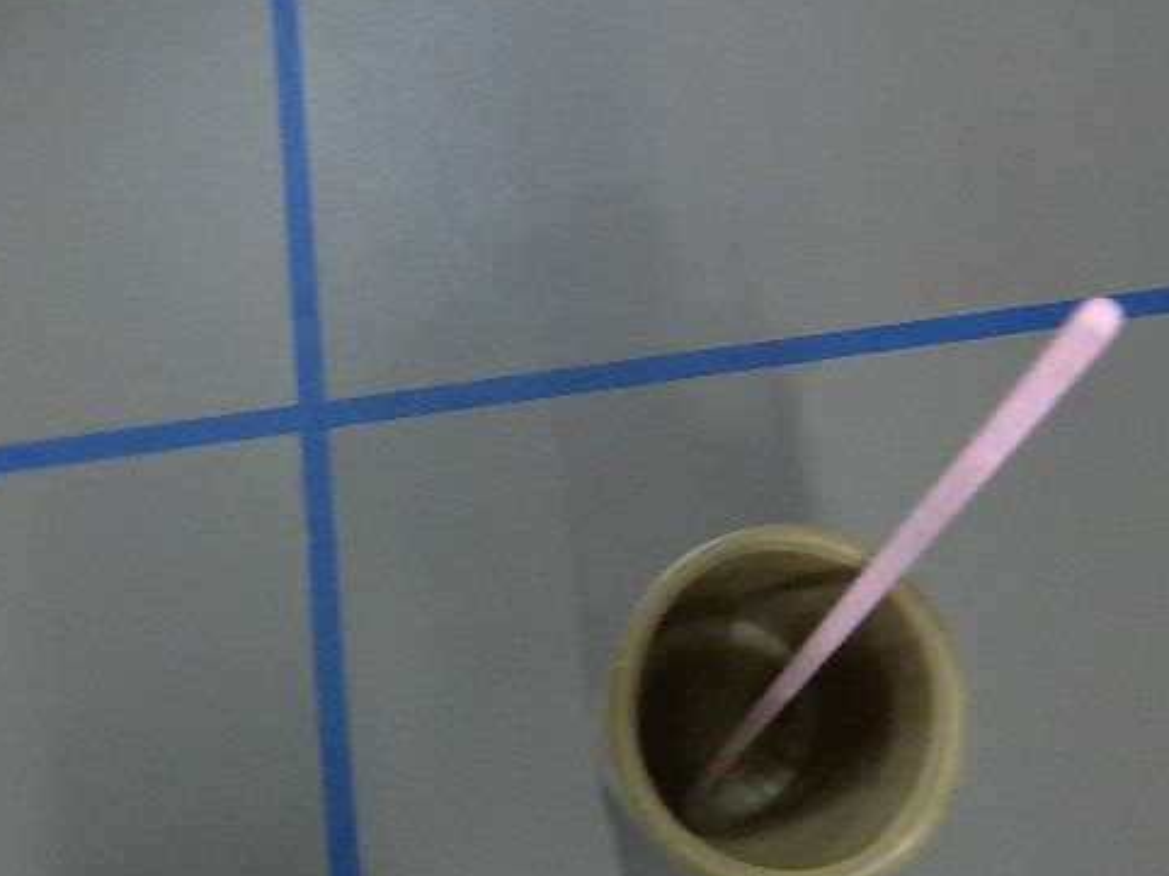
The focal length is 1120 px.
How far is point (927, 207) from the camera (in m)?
0.426
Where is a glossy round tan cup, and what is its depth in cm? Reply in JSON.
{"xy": [840, 792], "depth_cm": 30.4}
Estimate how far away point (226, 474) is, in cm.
38.9
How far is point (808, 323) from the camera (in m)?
0.411
